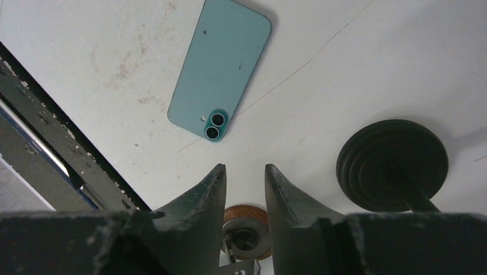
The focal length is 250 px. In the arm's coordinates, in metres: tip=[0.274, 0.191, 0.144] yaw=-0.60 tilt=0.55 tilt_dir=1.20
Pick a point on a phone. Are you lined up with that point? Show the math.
Phone: pixel (232, 31)
Where the gripper would land: (263, 112)
Gap right in the image ≈ -0.031 m
Gap up in the image ≈ 0.084 m
Image right, in the arm's axes = (cos(yaw), sin(yaw)) = (cos(-0.60), sin(-0.60)) = (0.825, -0.565)
Image up, in the arm's axes = (-sin(yaw), cos(yaw)) = (0.565, 0.825)
Move = gap right × image right + gap up × image up = -0.031 × (0.825, -0.565) + 0.084 × (0.565, 0.825) = (0.022, 0.087) m
Target = tip + move = (0.274, 0.191) + (0.022, 0.087) = (0.296, 0.278) m
Length of the move = √(0.022² + 0.087²) = 0.090 m
Lined up (within 0.02 m)? 0.090 ≥ 0.02, so no
